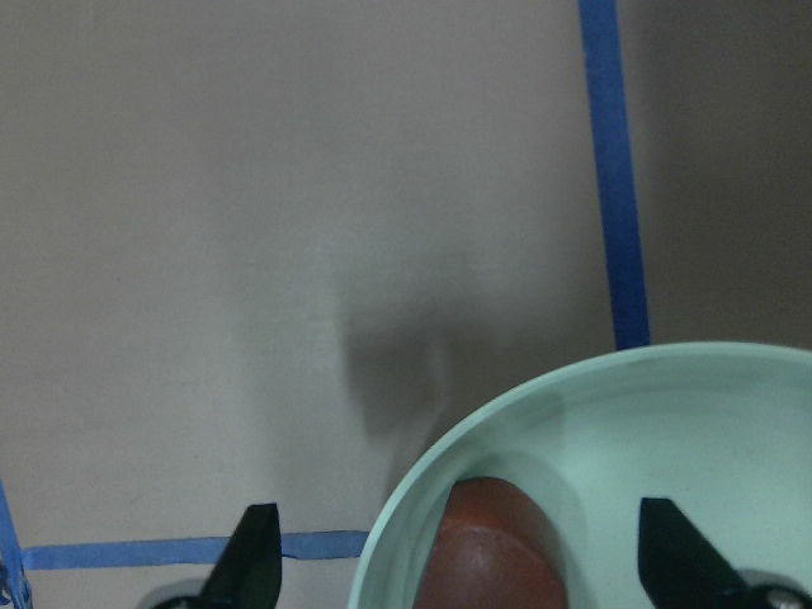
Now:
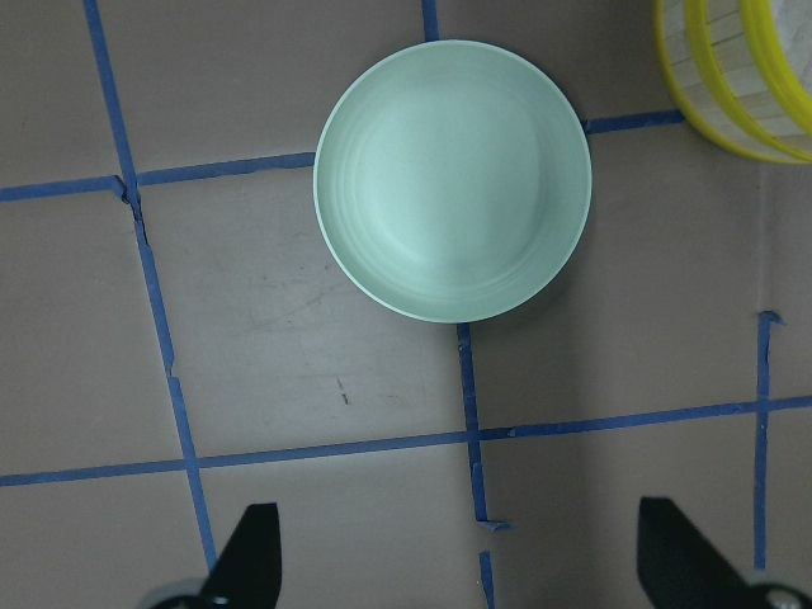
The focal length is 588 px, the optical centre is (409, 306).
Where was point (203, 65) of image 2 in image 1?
[131, 356]
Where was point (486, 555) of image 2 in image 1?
out of view
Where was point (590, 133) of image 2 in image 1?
out of view
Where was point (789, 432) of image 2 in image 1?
out of view
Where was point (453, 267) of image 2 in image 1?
out of view
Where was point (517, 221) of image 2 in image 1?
out of view
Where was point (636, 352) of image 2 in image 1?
out of view
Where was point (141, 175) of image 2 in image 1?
[29, 552]
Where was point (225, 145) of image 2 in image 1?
[177, 508]
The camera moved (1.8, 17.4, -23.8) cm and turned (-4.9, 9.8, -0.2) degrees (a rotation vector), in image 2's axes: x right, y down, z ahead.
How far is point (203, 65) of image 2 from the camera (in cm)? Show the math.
Same point in image 1: (131, 356)
Lens distortion: small
Without the rotation = (131, 356) rotated by (4.9, -9.8, 0.2) degrees = (-3, 307)
Shift in y = 307 − 65 = 242 px
Pixels from centre = 307 − 306 = 1 px
Depth = (focal length × move down − pixels from centre × move ahead) ÷ shift = (588 × 17.4 − 1 × (-23.8)) ÷ 242 = (10231.2 − (-23.8)) ÷ 242 = 10255 ÷ 242 = 42.4 cm
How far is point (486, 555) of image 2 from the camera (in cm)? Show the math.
Same point in image 1: out of view, so can't triangulate
Estimated depth ≈ 51.8 cm
